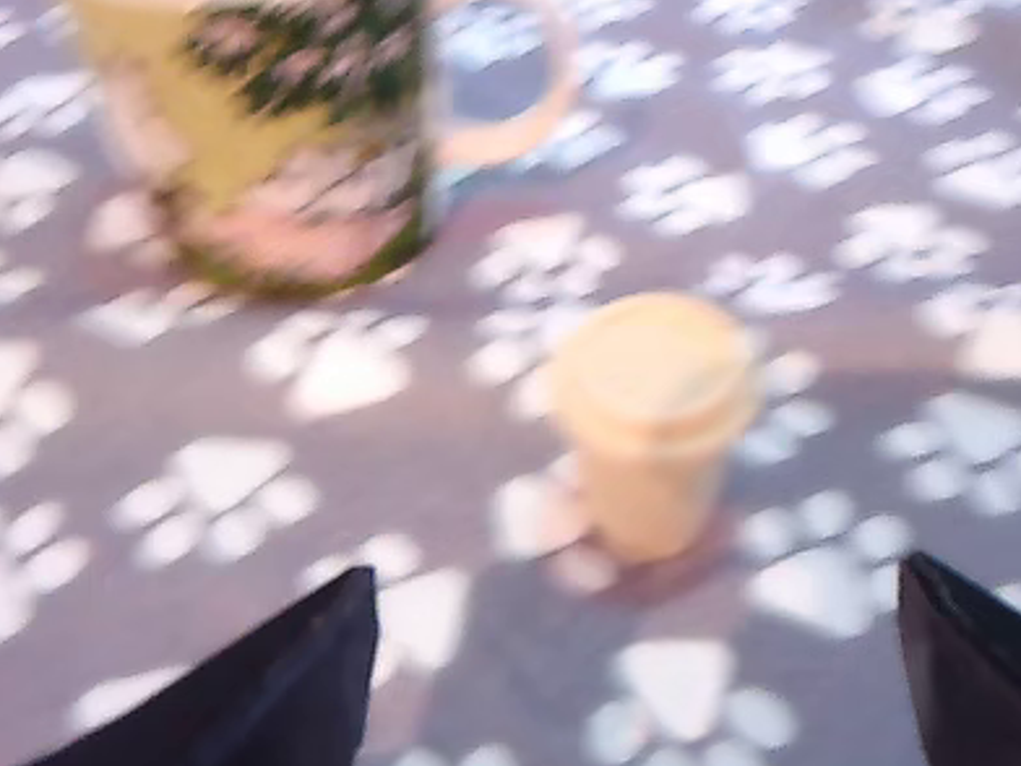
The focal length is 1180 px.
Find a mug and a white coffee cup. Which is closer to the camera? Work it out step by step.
Mug: pixel (298, 14), depth ≈ 22.3 cm
White coffee cup: pixel (657, 371), depth ≈ 20.0 cm
Compare the depths: 20.0 < 22.3
Closer: white coffee cup
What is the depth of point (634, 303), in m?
0.211
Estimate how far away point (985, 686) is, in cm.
10.6
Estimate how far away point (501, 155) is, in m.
0.281
